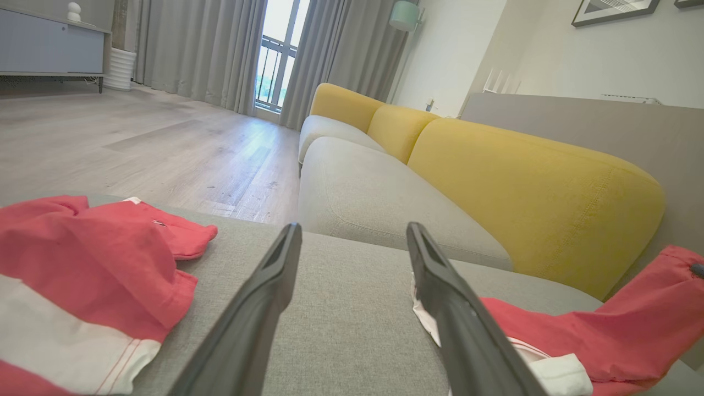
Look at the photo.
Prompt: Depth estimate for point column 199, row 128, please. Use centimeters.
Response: Point column 199, row 128 sits about 214.6 cm away.

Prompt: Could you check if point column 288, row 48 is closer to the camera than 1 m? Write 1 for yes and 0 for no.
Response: 0

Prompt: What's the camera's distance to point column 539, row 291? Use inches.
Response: Around 19.2 in.

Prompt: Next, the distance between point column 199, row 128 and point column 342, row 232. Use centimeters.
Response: It's about 209.2 cm.

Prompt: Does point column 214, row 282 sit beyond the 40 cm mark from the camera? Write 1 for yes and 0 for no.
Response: 0

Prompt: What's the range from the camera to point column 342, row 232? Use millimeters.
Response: Close to 599 mm.

